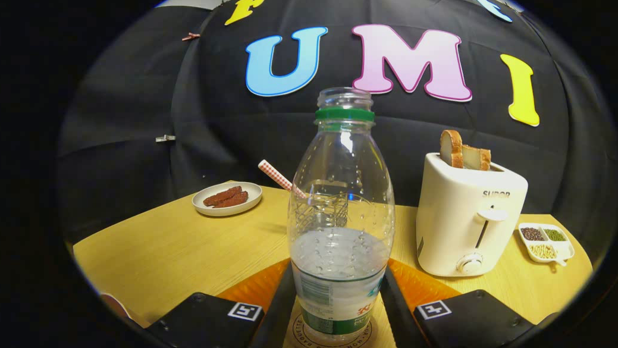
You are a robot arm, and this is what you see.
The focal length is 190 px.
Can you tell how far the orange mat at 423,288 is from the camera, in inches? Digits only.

3.1

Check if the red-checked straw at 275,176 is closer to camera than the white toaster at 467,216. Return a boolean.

false

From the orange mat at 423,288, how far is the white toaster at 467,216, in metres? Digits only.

0.118

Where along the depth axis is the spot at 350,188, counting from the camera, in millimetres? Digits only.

87

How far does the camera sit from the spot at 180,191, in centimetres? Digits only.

86.6

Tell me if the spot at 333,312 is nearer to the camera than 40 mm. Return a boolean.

false

